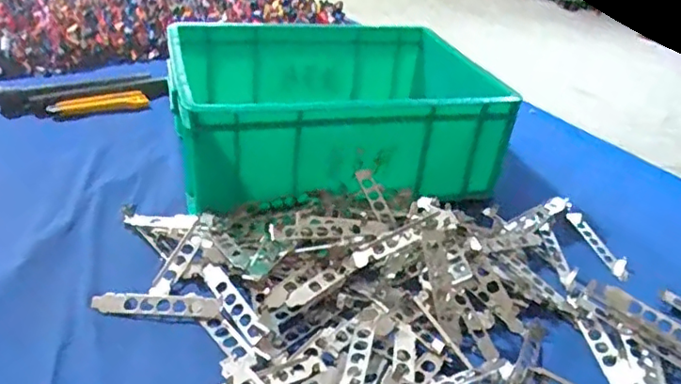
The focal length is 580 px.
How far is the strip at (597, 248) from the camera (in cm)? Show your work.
Endpoints: (570, 211), (626, 279)
Real size ≈ 10.6 cm
Size in the image = √((626 - 570)² + (279 - 211)²) = 88 px
Depth = focal length × real size / size in the image = 580 × 10.6 / 88 = 69.9 cm
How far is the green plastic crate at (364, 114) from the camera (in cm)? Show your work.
Endpoints: (175, 118), (521, 101)
Real size ≈ 47.1 cm
Size in the image = √((521 - 175)² + (118 - 101)²) = 346 px
Depth = focal length × real size / size in the image = 580 × 47.1 / 346 = 79.0 cm
